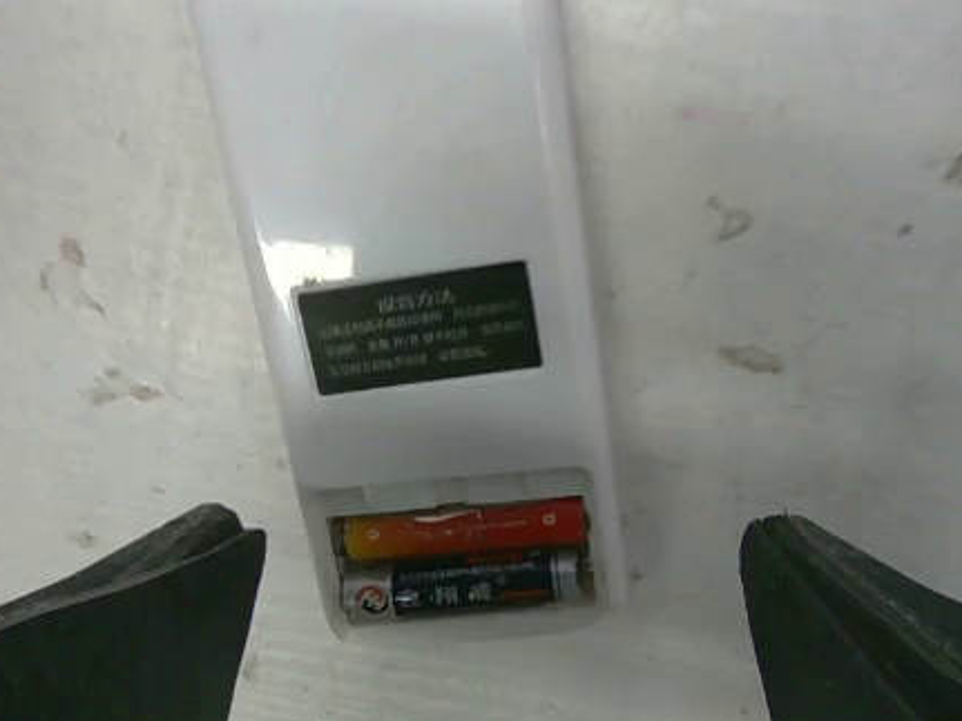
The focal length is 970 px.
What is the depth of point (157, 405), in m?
0.181
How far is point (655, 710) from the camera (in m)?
0.189
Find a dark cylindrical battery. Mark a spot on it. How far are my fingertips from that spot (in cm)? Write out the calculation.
Where the fingertips would meet: at (495, 528), depth ~ 14.9 cm
Dark cylindrical battery: at (393, 590), depth ~ 17.0 cm
Forward = object depth - fingertip depth = 17.0 - 14.9 = 2.1 cm
Right of the fingertips ~ -1.8 cm
Down from the fingertips ~ 1.4 cm
Straight-line distance = sqrt(forward**2 + right**2 + down**2) = sqrt(2.1**2 + (-1.8)**2 + 1.4**2) = 3.1 cm
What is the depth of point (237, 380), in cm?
17.8
